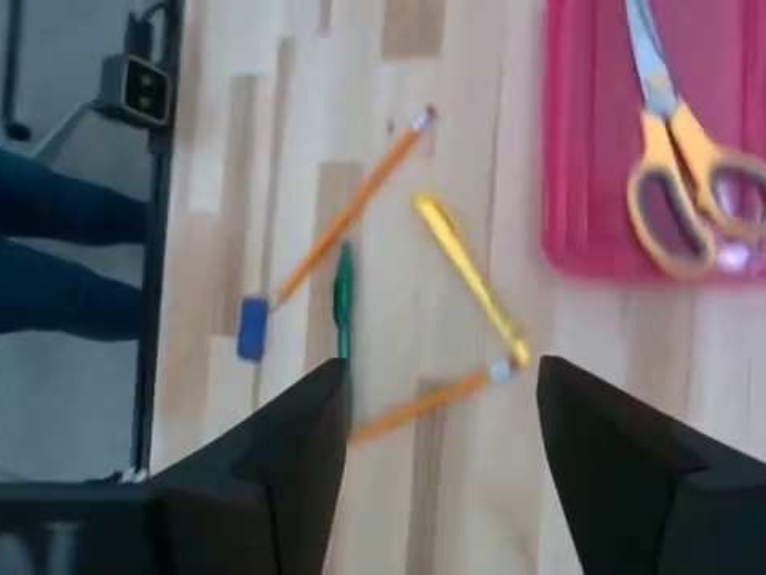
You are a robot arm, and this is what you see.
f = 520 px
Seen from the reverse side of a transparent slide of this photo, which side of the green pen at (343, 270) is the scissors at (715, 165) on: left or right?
left
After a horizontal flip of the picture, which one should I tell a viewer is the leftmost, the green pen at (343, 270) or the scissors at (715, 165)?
the scissors
